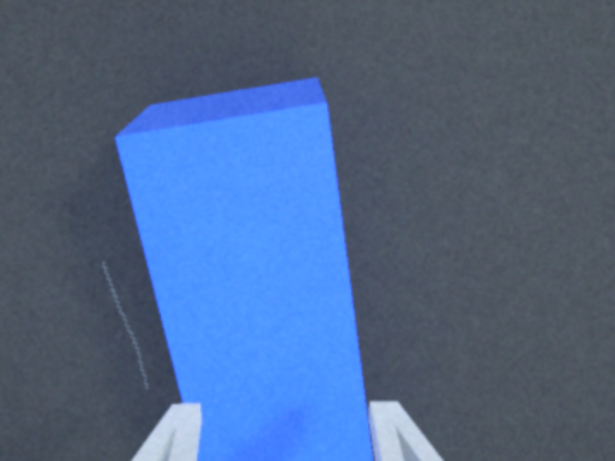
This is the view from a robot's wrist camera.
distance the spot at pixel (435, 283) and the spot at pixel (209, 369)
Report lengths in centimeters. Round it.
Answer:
7 cm
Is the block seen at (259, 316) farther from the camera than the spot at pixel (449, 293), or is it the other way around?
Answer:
The spot at pixel (449, 293)
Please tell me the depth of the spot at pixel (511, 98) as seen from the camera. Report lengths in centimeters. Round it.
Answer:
16 cm
